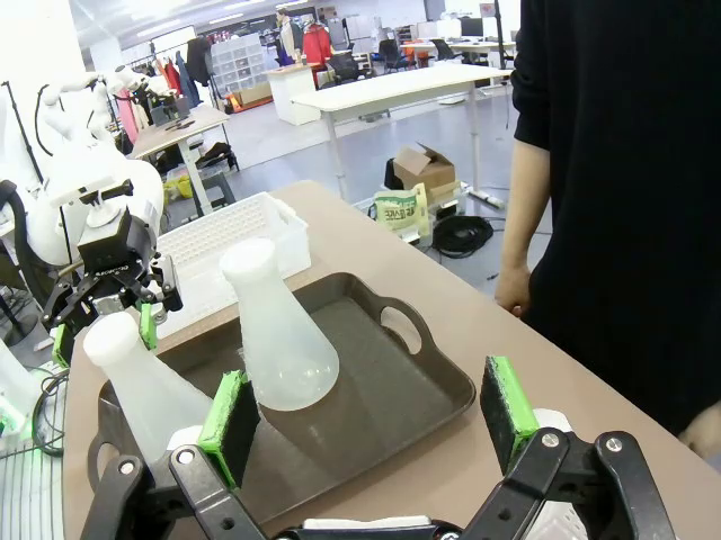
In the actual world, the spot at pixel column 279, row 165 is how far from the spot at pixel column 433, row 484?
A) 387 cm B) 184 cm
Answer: A)
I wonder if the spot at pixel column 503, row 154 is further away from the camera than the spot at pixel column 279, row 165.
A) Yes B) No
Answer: B)
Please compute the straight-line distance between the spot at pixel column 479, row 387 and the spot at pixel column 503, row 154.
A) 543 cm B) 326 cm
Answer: B)
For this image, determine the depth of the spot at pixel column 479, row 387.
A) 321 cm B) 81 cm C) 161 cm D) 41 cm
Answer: D)
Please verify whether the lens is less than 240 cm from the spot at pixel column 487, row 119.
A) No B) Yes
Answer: A)
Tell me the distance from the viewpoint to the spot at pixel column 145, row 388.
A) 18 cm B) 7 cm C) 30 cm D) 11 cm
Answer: C)
